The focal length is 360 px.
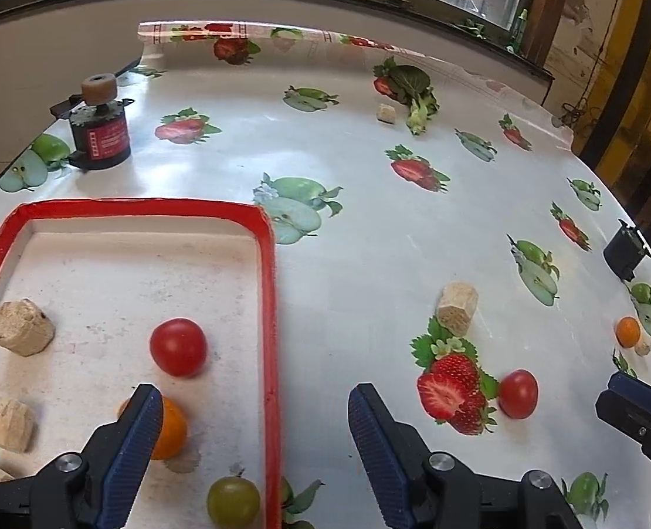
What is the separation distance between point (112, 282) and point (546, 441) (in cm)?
34.2

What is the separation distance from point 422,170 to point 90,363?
1.264 ft

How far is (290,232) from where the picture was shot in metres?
0.29

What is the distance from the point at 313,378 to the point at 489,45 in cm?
142.0

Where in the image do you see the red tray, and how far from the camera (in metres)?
(270, 323), 0.197 metres

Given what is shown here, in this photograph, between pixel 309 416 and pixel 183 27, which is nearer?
pixel 309 416

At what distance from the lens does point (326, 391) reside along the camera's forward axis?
20.7 cm

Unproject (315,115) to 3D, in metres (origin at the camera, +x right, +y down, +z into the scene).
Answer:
(-0.007, -0.195, 0.449)

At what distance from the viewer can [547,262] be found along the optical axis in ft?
1.19

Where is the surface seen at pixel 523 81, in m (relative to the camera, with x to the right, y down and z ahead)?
(0.845, -0.750, 1.184)

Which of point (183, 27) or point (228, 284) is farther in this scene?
point (183, 27)

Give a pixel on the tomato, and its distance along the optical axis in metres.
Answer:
(177,348), 0.174 metres

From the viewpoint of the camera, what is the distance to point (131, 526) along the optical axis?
0.408 ft

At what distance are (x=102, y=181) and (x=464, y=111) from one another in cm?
59.9

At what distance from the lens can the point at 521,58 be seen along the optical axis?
1.10 m

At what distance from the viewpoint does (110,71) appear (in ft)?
3.76

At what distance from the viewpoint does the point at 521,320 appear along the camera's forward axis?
28.9 centimetres

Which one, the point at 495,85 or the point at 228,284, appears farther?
the point at 495,85

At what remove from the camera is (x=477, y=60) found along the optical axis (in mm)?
1157
